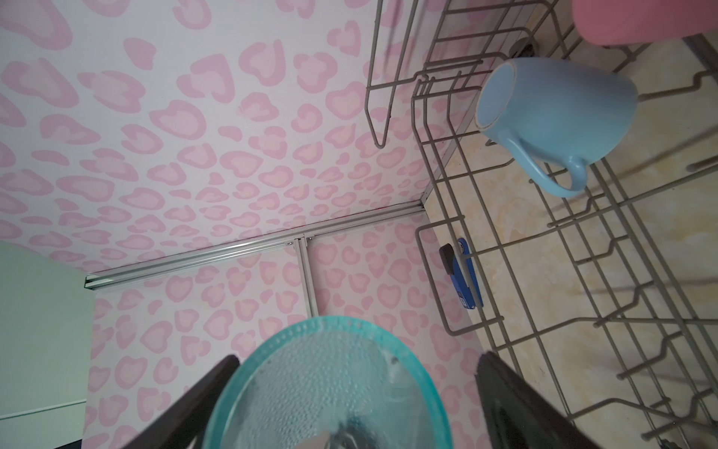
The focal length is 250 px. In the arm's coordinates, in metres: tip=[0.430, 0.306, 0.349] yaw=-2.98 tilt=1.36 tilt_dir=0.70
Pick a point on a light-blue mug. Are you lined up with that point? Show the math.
Light-blue mug: pixel (555, 108)
Going straight down, the gripper lands: right of the image
Gap right in the image ≈ -0.134 m
Gap up in the image ≈ -0.016 m
Image right, in the arm's axes = (cos(yaw), sin(yaw)) = (cos(-2.98), sin(-2.98)) = (-0.987, -0.161)
Image up, in the arm's axes = (-sin(yaw), cos(yaw)) = (0.161, -0.987)
Move = gap right × image right + gap up × image up = -0.134 × (-0.987, -0.161) + (-0.016) × (0.161, -0.987) = (0.130, 0.037) m
Goal = tip + move = (0.430, 0.306) + (0.130, 0.037) = (0.560, 0.343) m
Distance to move = √(0.130² + 0.037²) = 0.135 m
Lined up (within 0.02 m)? 0.135 ≥ 0.02, so no
